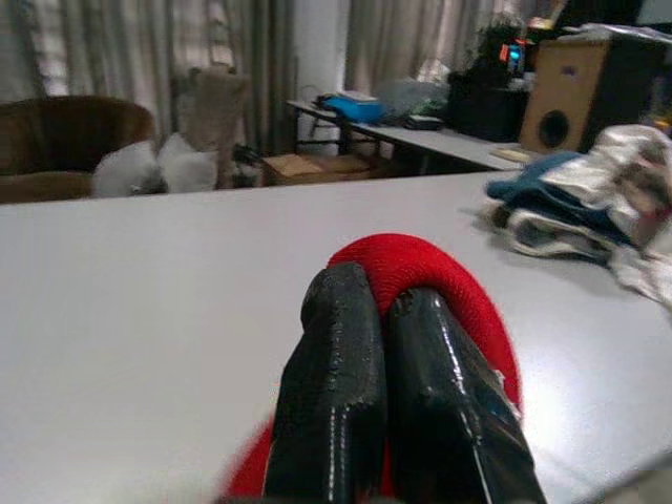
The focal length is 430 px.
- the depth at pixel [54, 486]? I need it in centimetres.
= 24.6
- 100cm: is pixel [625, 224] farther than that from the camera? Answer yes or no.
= No
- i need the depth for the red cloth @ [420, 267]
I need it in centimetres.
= 8.3
